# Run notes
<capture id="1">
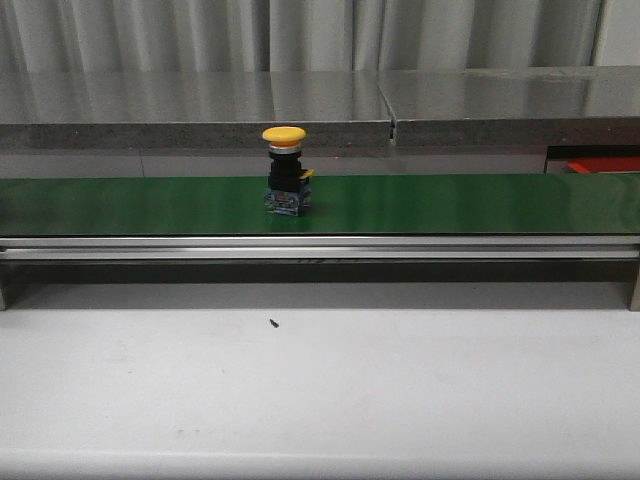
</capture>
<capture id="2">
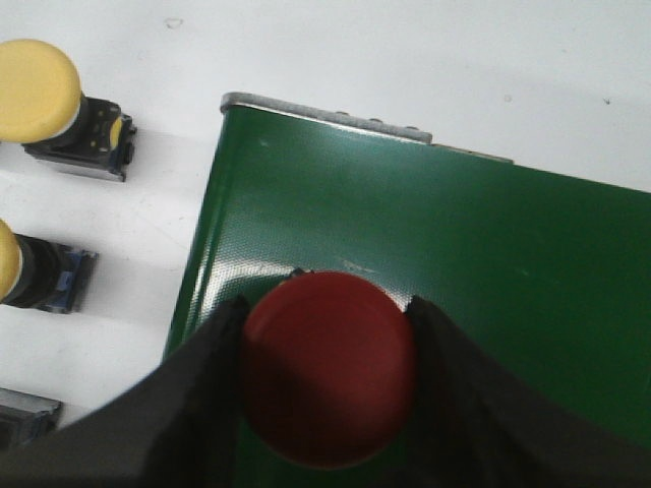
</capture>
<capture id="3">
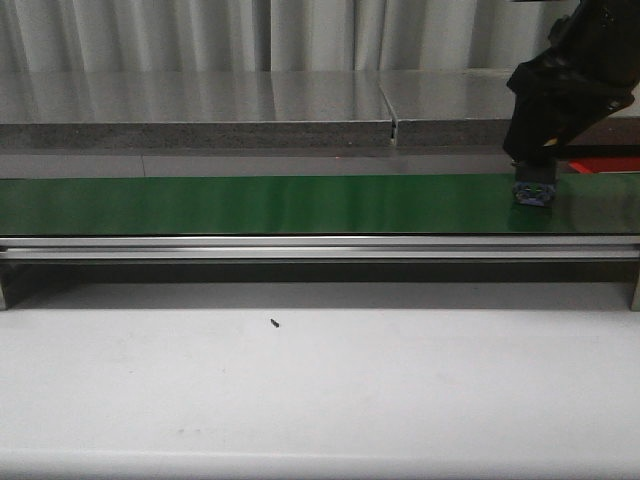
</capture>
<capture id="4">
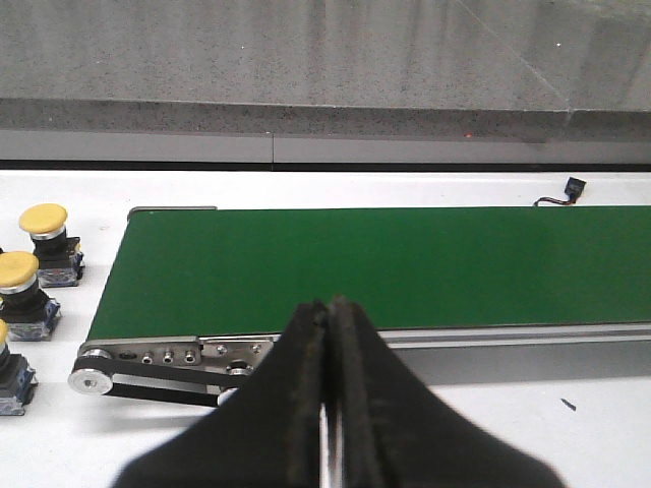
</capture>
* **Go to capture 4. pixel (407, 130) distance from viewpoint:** 627 mm
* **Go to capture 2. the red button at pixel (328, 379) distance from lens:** 105 mm
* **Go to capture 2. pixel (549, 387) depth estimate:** 178 mm
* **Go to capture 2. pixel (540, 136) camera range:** 268 mm
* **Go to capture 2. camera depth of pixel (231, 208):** 180 mm
